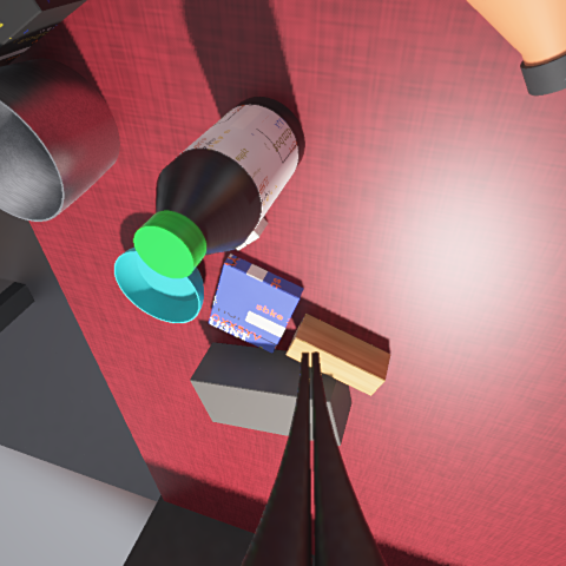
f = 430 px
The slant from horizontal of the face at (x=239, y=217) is 61 degrees.
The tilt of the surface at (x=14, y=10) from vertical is 90 degrees.
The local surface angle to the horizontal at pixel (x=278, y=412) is 0 degrees.
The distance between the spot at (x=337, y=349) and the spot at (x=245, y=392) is 102 mm.
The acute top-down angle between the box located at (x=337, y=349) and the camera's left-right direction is 17 degrees.
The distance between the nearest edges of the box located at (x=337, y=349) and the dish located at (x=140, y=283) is 87 mm.
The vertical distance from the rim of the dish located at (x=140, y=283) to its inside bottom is 22 mm.
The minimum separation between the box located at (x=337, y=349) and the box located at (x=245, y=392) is 5 mm.
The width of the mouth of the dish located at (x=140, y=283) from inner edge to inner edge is 82 mm.
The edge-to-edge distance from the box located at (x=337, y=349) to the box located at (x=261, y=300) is 11 mm.
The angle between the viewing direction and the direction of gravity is 46 degrees.
